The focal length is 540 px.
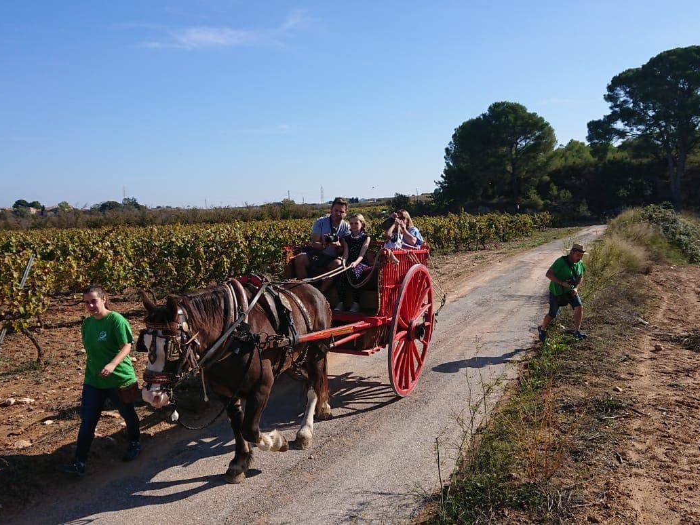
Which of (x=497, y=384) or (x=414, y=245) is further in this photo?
(x=414, y=245)

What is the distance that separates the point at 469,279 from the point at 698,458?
11.6 metres

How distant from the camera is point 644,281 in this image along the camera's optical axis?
13690 mm

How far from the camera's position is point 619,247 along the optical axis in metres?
15.3

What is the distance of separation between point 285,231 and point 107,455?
37.2ft

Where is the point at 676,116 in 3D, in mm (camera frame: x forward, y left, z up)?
(44171, -26436, 11838)

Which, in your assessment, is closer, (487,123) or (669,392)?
(669,392)

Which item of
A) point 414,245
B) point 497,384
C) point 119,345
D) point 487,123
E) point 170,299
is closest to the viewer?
point 170,299

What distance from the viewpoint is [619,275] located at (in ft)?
46.2

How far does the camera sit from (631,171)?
50824mm

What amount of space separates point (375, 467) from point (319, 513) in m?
0.82

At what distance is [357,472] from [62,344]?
6569mm

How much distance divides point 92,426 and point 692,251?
2085 cm

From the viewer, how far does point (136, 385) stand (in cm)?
460

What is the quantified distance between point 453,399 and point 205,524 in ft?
10.5

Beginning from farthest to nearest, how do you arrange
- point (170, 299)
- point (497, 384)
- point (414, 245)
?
point (414, 245) → point (497, 384) → point (170, 299)

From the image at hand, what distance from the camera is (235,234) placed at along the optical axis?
45.5 feet

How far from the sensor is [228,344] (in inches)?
160

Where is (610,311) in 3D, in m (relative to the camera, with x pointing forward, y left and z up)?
(9.95, -4.75, -0.90)

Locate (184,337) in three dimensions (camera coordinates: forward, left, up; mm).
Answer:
(3709, 1143, -518)

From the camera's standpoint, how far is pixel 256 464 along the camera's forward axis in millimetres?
4619

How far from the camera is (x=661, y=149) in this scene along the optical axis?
1823 inches

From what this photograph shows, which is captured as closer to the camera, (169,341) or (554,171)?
(169,341)
